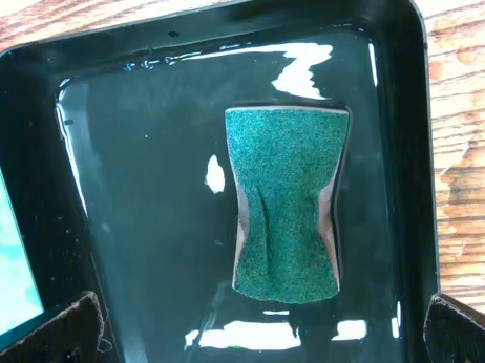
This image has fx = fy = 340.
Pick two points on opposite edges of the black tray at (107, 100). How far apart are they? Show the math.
Physical span: about 18.9 cm
Edges: (10, 197), (432, 186)
Span in the image = sqrt((432 - 10)^2 + (197 - 186)^2) = 422 px
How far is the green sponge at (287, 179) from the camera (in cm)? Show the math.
Physical span: about 9.3 cm
Edges: (287, 107), (287, 302)
Span in the image = 302 - 107 = 195 px
Depth = focal length * physical span / span in the image = 340 * 9.3 / 195 = 16.2 cm
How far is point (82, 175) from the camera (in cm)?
19.2
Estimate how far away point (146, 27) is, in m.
0.144
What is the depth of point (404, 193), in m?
0.166
